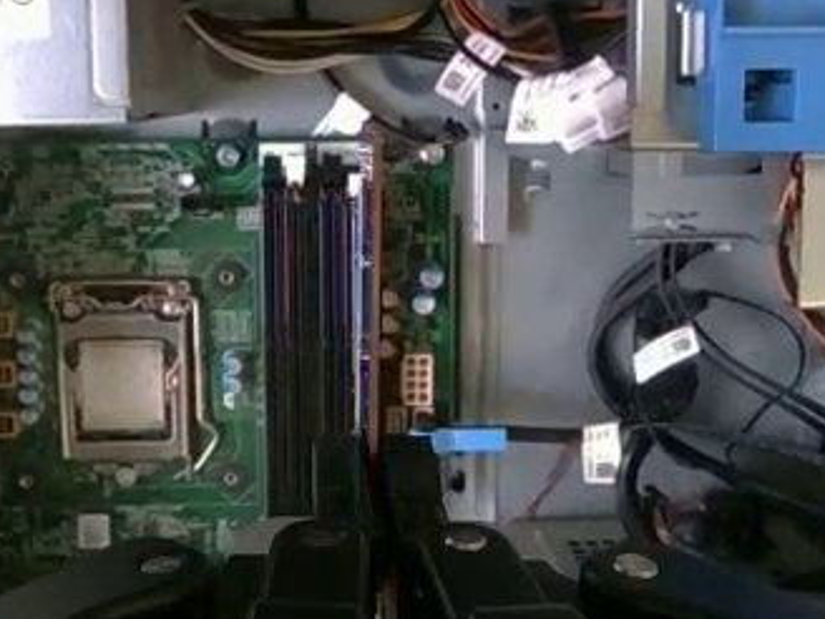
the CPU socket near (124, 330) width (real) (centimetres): 4.9
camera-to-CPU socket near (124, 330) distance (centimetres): 35.4
